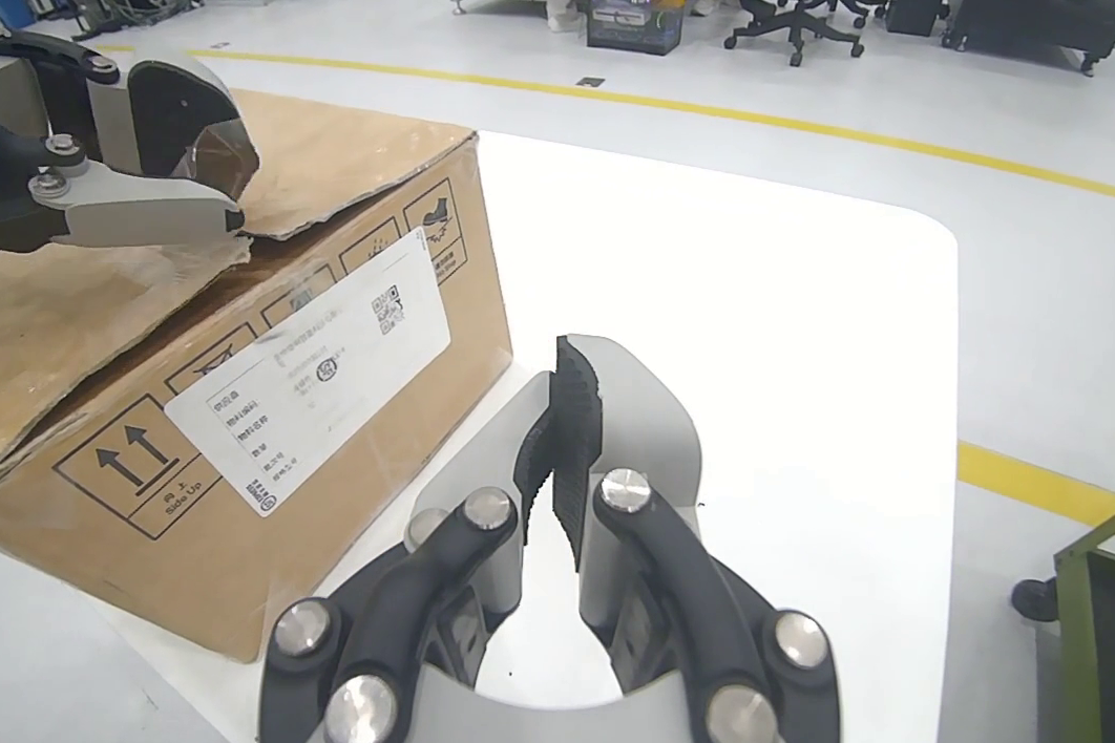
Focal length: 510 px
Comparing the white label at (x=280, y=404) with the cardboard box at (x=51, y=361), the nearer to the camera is the cardboard box.
